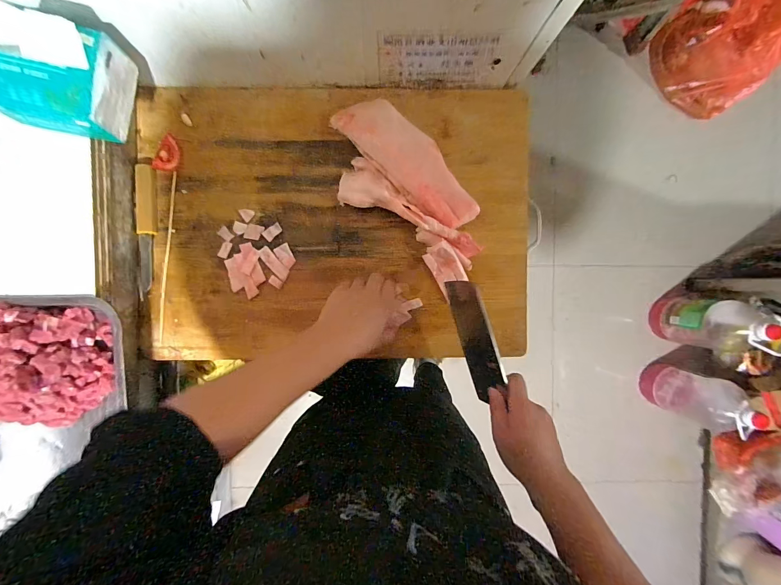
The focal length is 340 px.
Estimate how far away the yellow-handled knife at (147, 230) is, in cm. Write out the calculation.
Edges: (144, 163), (144, 298)
Real size across the line of sight ≈ 19.2 cm
Size in the image = 298 − 163 = 135 px
Depth = focal length × real size / size in the image = 340 × 19.2 / 135 = 48.4 cm
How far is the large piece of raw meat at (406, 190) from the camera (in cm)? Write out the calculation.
Edges: (331, 126), (477, 204)
Real size across the line of sight ≈ 22.9 cm
Size in the image = √((477 − 331)² + (204 − 126)²) = 166 px
Depth = focal length × real size / size in the image = 340 × 22.9 / 166 = 46.9 cm
